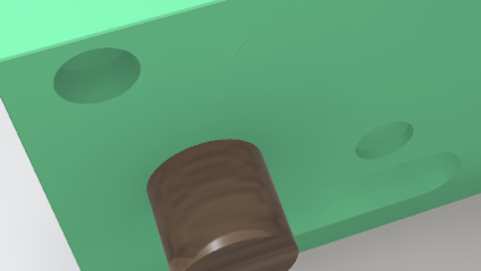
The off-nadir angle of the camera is 32°.
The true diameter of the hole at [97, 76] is 2.2 centimetres.
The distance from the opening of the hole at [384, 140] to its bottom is 0.4 centimetres.
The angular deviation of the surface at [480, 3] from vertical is 0°.
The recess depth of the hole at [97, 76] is 1.1 centimetres.
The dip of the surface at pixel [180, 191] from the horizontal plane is 31°.
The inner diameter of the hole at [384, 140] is 2.1 centimetres.
